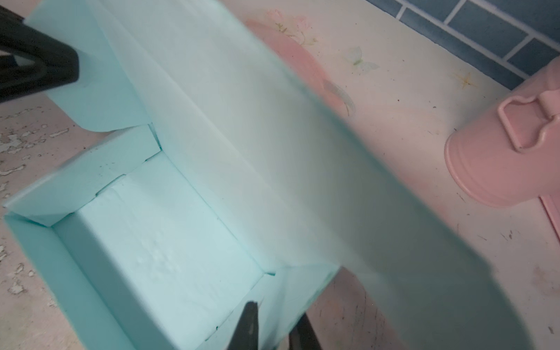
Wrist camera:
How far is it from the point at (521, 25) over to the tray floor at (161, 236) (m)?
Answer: Just about 0.479 m.
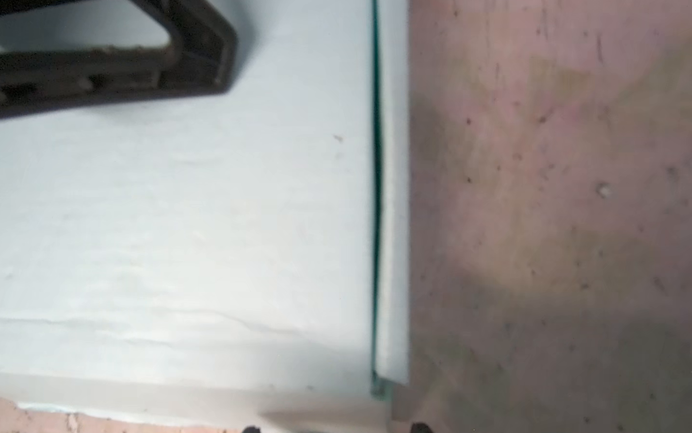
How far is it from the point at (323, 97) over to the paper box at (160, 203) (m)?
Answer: Just about 0.051 m.
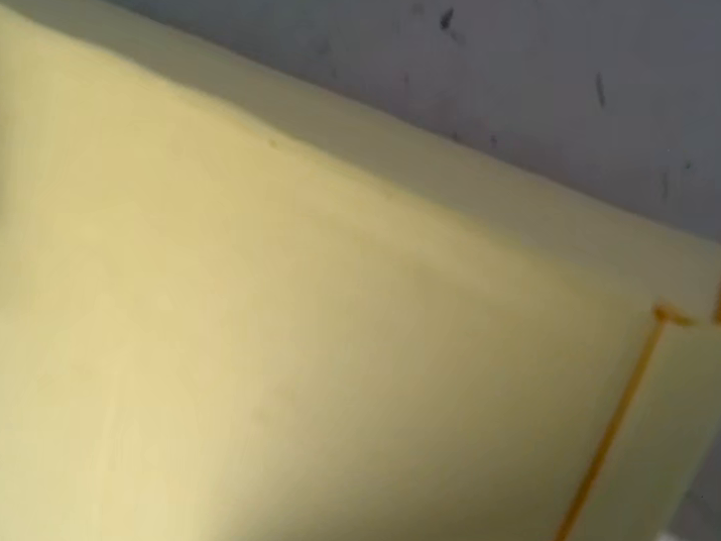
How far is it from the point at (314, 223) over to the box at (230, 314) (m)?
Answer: Just about 0.017 m.
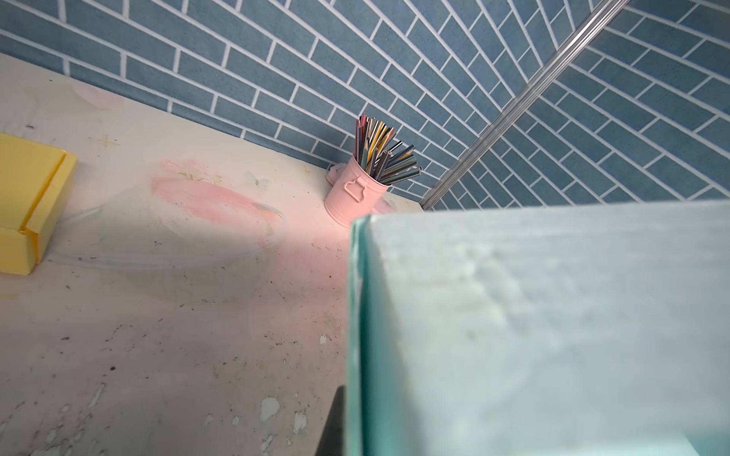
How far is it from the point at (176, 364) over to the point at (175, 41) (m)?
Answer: Just about 0.449 m.
